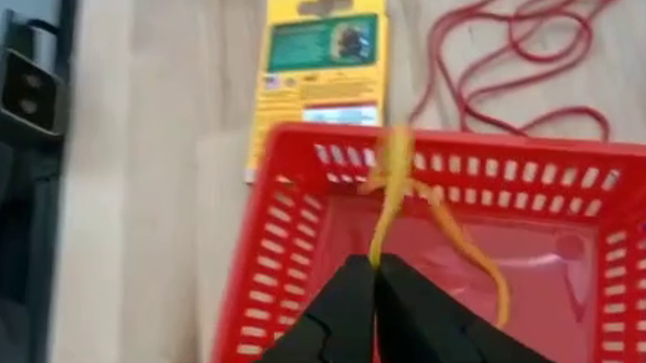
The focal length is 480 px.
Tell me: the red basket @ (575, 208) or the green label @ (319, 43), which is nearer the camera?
red basket
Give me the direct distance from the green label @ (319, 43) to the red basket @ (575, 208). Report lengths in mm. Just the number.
154
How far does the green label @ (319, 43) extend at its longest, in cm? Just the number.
6.1
